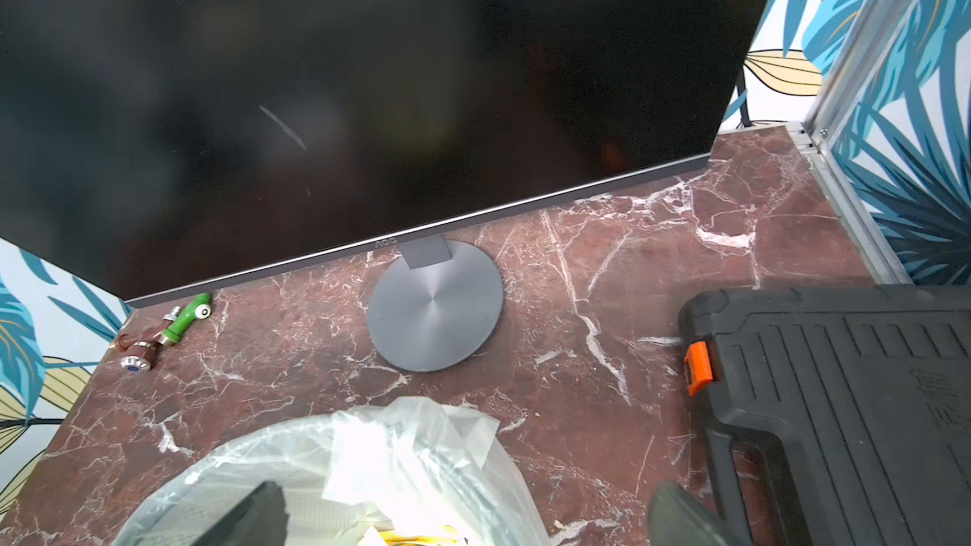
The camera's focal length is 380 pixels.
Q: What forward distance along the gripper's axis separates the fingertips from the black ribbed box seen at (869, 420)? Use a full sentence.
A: Counting only the direction the gripper points, the black ribbed box seen at (869, 420) is ahead of the jaw tips by 15.9 cm.
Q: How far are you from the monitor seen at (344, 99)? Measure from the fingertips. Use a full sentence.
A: The straight-line distance between the gripper tips and the monitor seen at (344, 99) is 24.8 cm.
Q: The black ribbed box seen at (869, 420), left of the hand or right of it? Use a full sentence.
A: To reach the black ribbed box seen at (869, 420), the hand has to go right.
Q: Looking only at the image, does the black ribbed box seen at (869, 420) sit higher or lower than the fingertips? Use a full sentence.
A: In the image, the black ribbed box seen at (869, 420) appears higher than the fingertips.
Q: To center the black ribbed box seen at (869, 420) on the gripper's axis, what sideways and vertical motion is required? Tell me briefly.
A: Shift 31.2 cm right and 13.1 cm down.
